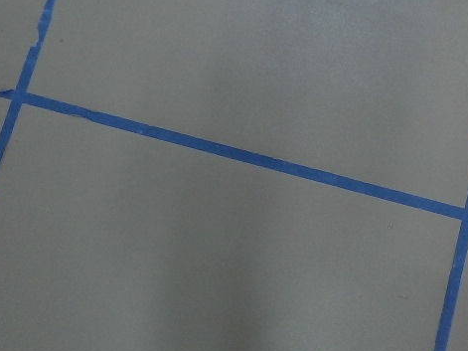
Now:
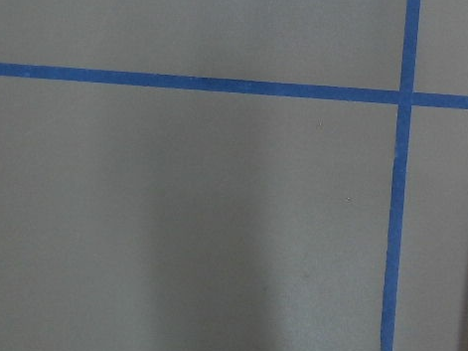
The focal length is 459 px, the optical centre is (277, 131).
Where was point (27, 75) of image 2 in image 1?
[139, 131]
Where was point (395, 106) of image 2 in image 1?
[459, 221]
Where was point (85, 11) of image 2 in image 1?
[203, 86]
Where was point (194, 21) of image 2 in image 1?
[296, 113]
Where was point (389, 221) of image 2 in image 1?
[438, 324]
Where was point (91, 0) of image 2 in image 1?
[210, 78]
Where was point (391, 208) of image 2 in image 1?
[443, 312]
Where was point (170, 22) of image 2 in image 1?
[275, 110]
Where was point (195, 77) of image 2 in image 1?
[288, 161]
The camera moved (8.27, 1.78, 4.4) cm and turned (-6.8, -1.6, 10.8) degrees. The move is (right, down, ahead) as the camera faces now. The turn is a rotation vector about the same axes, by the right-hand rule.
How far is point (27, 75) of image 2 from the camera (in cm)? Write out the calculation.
Match in image 1: (139, 131)
Lens distortion: small
Without the rotation = (139, 131) rotated by (6.8, 1.6, -10.8) degrees = (150, 101)
Disparity in x = 150 - 27 = 123 px
Pixels from centre = 150 - 277 = -127 px
Depth = (focal length · move right - pixels from centre · move ahead) / disparity = (459 · 8.27 - (-127) · 4.4) / 123 = (3795.93 - (-558.8)) / 123 = 4354.73 / 123 = 35.4 cm
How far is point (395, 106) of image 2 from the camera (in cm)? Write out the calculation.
Match in image 1: (459, 221)
Lens distortion: small
Without the rotation = (459, 221) rotated by (6.8, 1.6, -10.8) degrees = (480, 130)
Disparity in x = 480 - 395 = 85 px
Pixels from centre = 480 - 277 = 203 px
Depth = (focal length · move right - pixels from centre · move ahead) / disparity = (459 · 8.27 - 203 · 4.4) / 85 = (3795.93 - 893.2) / 85 = 2902.73 / 85 = 34.1 cm
